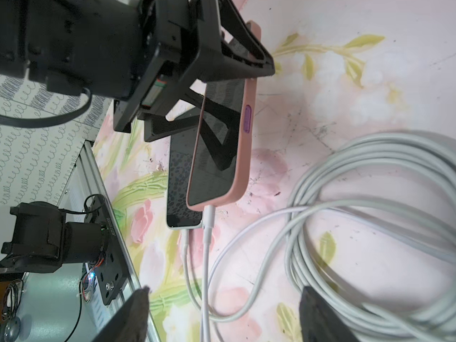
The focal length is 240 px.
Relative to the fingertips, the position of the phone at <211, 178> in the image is higher.
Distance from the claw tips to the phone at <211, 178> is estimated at 95 millimeters.
